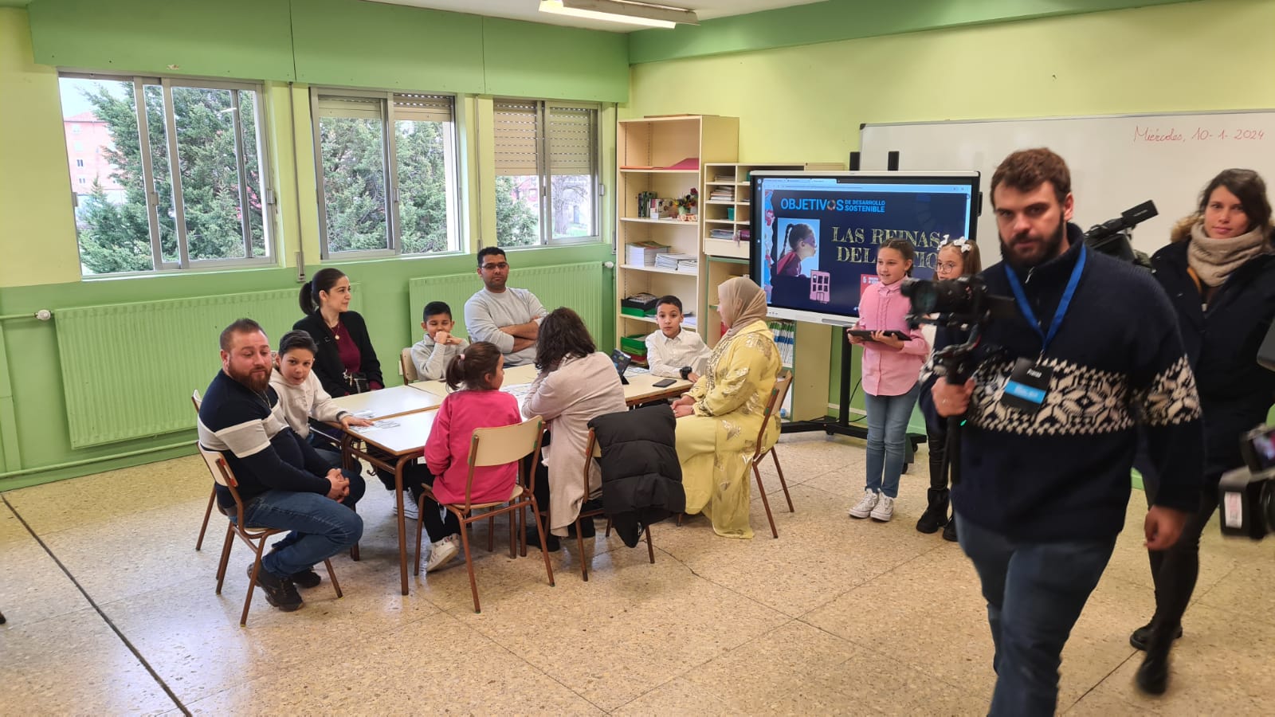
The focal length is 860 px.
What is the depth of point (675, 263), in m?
7.100
